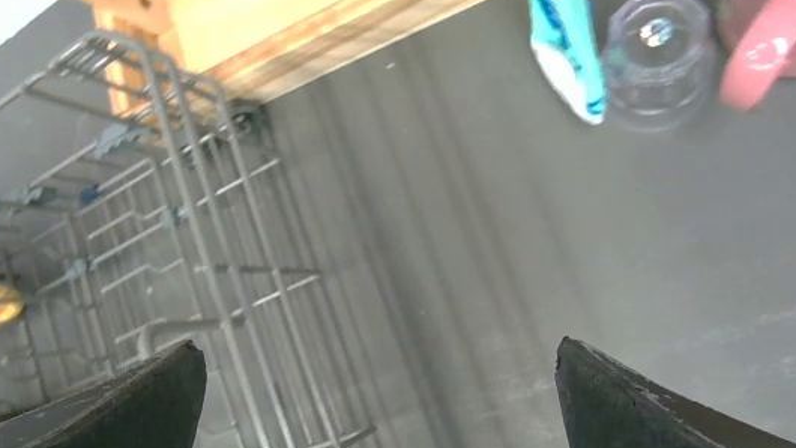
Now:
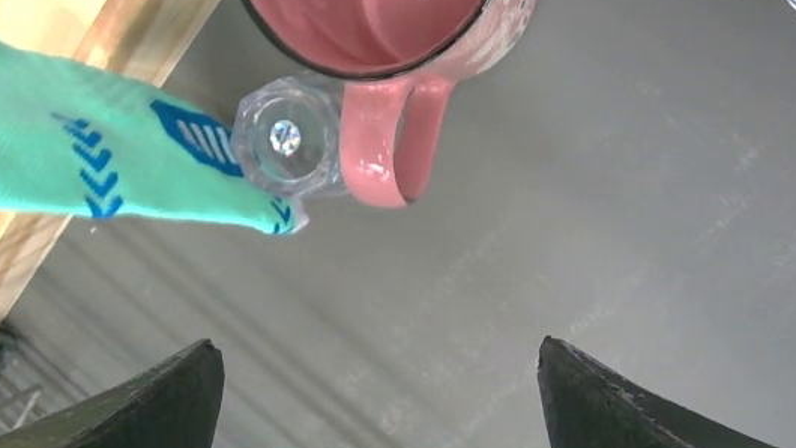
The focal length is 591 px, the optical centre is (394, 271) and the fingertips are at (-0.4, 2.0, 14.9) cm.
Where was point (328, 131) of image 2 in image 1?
[691, 42]
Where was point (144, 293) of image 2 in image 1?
[400, 133]
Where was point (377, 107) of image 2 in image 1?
[795, 6]
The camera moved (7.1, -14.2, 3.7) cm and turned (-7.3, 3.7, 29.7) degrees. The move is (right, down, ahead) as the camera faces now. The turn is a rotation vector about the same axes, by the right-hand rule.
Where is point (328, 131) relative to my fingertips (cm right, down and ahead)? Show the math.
Same point in image 1: (691, 42)
Lens distortion: small
With the camera's turn undone = (691, 42) rotated by (7.3, -3.7, -29.7) degrees = (488, -157)
Parallax in y = -157 - 131 = -288 px
Pixels from centre = -157 - 271 = -428 px
Depth = (focal length * move down - pixels from centre * move ahead) / parallax = (591 * (-14.2) - (-428) * 3.7) / (-288) = (-8392.2 - (-1583.6)) / (-288) = -6808.6 / (-288) = 23.6 cm
Right of the camera = (x - centre x) * depth / focal length = (328 - 394) * 23.6 / 591 = -2.6 cm
Down from the camera = (y - centre y) * depth / focal length = (131 - 271) * 23.6 / 591 = -5.6 cm
Offset = (right, down, depth) - fingertips = (-2.6, -5.6, 23.6) - (-0.4, 2.0, 14.9) = (-2.2, -7.6, 8.7) cm
If I closed now, would that point be between the fingertips? no
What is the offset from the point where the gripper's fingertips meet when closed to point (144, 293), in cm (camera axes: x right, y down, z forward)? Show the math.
Same point in image 1: (400, 133)
Lens distortion: small
With the camera's turn undone = (400, 133) rotated by (7.3, -3.7, -29.7) degrees = (271, 79)
Parallax in y = 79 - 293 = -214 px
Pixels from centre = 79 - 271 = -192 px
Depth = (focal length * move down - pixels from centre * move ahead) / parallax = (591 * (-14.2) - (-192) * 3.7) / (-214) = (-8392.2 - (-710.4)) / (-214) = -7681.8 / (-214) = 35.9 cm
Right of the camera = (x - centre x) * depth / focal length = (144 - 394) * 35.9 / 591 = -15.2 cm
Down from the camera = (y - centre y) * depth / focal length = (293 - 271) * 35.9 / 591 = 1.3 cm
Offset = (right, down, depth) - fingertips = (-15.2, 1.3, 35.9) - (-0.4, 2.0, 14.9) = (-14.8, -0.7, 21.0) cm
If I closed now, would that point be between the fingertips? no
